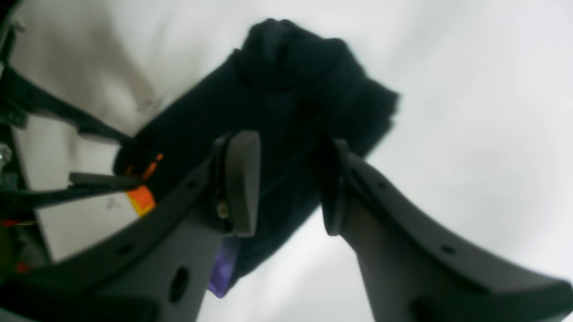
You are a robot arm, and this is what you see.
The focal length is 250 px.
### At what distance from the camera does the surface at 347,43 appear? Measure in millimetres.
Roughly 236 millimetres.

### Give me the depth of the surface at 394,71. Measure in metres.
Roughly 0.225 metres.

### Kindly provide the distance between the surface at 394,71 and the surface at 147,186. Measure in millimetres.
Roughly 279 millimetres.

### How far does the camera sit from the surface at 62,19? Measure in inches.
Roughly 13.2 inches.

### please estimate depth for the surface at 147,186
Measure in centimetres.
Roughly 26.9 centimetres.

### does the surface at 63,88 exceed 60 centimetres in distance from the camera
No.

